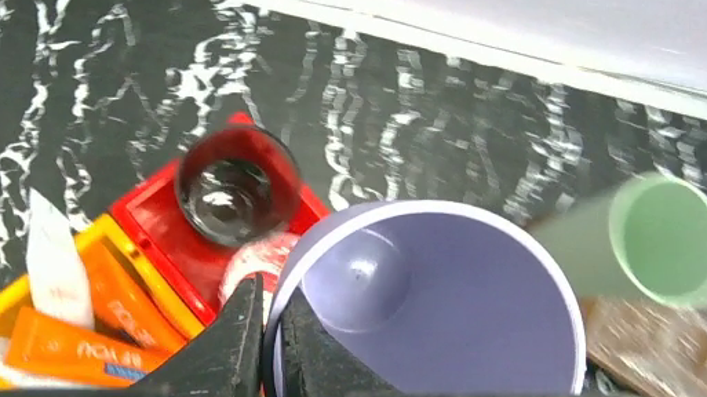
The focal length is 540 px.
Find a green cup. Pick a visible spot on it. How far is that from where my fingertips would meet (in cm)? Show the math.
Where the fingertips would meet: at (272, 291), depth ≈ 14.9 cm
Green cup: at (645, 240), depth ≈ 40.6 cm
Forward = object depth − fingertip depth = 40.6 − 14.9 = 25.7 cm
Right of the fingertips ≈ 28.0 cm
Down from the fingertips ≈ -0.5 cm
Straight-line distance = √(forward² + right² + down²) = √(25.7² + 28.0² + (-0.5)²) = 38.0 cm
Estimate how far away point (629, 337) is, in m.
0.419
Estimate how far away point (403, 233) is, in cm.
18.2
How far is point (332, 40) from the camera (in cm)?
51.1
